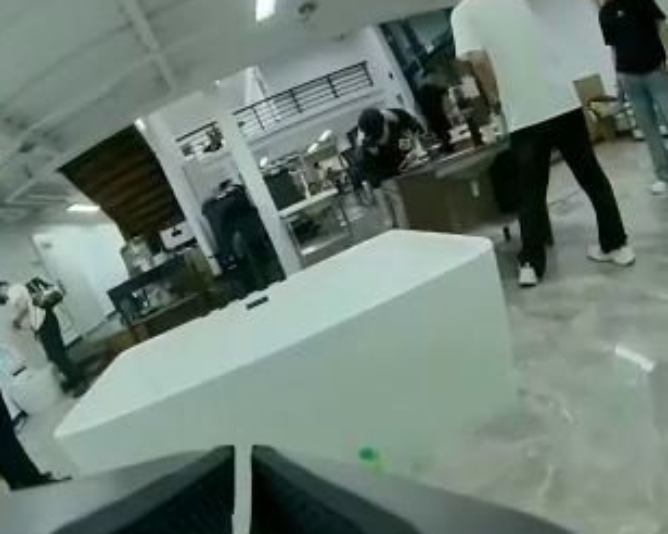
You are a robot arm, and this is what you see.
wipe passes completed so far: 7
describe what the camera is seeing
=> A tilted view of a bright indoor workspace with a large white tub in front, several people standing around, and desks and a railed upper level behind.
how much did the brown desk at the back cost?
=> Can't tell from a photo.
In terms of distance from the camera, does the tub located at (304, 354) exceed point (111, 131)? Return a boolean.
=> false
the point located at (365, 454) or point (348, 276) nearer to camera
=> I'd say the point located at (365, 454).
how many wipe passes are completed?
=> 7 passes
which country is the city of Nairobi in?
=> Nairobi is in Kenya.
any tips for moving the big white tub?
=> Treat it as too big for one gripper, and have people or a lift move it without scraping the rim.
